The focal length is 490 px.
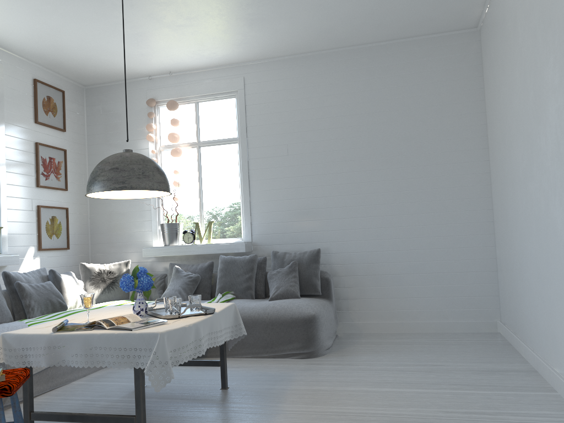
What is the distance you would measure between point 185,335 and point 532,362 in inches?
122

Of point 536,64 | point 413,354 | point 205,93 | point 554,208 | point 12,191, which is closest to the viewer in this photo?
point 554,208

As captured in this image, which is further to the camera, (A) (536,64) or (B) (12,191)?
(B) (12,191)

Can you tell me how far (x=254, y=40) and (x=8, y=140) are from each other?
319 cm

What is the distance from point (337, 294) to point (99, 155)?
4.02m

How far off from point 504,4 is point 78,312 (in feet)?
17.3

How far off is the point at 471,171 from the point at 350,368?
2951mm

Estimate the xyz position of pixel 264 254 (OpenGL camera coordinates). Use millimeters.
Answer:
(-233, -454, -6554)

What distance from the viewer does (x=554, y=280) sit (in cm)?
353

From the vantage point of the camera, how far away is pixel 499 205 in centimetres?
540

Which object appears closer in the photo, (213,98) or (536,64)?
(536,64)

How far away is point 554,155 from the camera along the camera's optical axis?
3.34 metres

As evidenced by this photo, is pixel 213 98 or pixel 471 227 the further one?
pixel 213 98

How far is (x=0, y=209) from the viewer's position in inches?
223

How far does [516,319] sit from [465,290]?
1016 millimetres

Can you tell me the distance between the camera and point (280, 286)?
564 cm

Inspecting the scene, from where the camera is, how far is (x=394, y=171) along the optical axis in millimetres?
6167

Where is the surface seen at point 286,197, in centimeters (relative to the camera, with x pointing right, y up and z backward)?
(6, 31, -650)

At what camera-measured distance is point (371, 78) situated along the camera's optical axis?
6277 millimetres

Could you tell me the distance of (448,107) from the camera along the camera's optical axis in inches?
237

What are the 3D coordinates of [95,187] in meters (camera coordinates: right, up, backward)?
(-1.26, 0.22, -3.29)

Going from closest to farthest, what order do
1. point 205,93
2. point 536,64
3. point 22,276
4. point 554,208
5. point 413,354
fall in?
point 554,208, point 536,64, point 413,354, point 22,276, point 205,93

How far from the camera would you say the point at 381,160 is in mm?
6208
